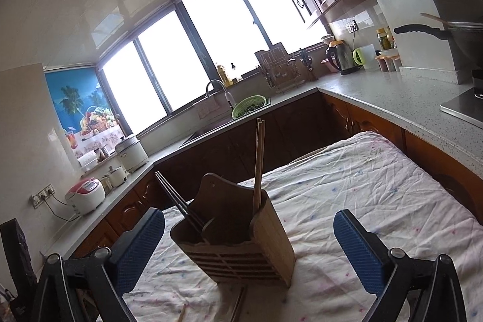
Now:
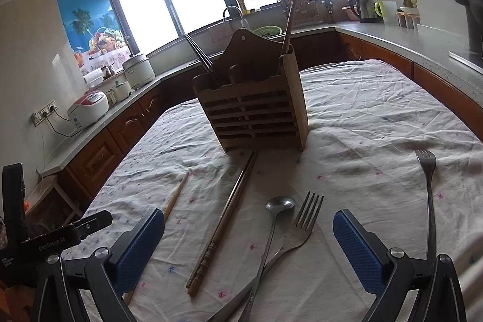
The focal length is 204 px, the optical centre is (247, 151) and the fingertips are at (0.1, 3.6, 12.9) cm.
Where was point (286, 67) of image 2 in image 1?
[258, 231]
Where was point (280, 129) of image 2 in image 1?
[263, 275]
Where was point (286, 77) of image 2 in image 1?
[259, 243]
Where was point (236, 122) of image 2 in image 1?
[220, 268]
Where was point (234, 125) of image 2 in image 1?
[219, 269]
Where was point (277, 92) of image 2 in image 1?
[253, 254]
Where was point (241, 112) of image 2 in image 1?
[223, 263]
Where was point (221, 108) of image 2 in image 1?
[203, 258]
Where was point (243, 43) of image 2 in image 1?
[214, 188]
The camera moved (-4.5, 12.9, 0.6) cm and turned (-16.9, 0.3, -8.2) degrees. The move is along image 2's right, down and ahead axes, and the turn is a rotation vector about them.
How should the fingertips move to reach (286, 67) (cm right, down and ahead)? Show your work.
Same point in image 1: (258, 231)
Lens distortion: too large to triangulate
Depth ≈ 23.1 cm
Right of the camera ≈ 4.8 cm
Down from the camera ≈ -10.3 cm
From the fingertips = (right, down, depth) - fingertips = (4.8, -10.3, 23.1) - (0.1, 3.6, 12.9) = (4.7, -13.9, 10.2) cm
Between the fingers? no
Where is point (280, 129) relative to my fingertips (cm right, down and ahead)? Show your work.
Same point in image 1: (263, 275)
Lens distortion: too large to triangulate
Depth ≈ 28.4 cm
Right of the camera = (x - centre x) · depth / focal length = (280 - 247) · 28.4 / 204 = 4.6 cm
Down from the camera = (y - centre y) · depth / focal length = (129 - 151) · 28.4 / 204 = -3.1 cm
From the fingertips = (right, down, depth) - fingertips = (4.6, -3.1, 28.4) - (0.1, 3.6, 12.9) = (4.5, -6.7, 15.5) cm
Between the fingers? no
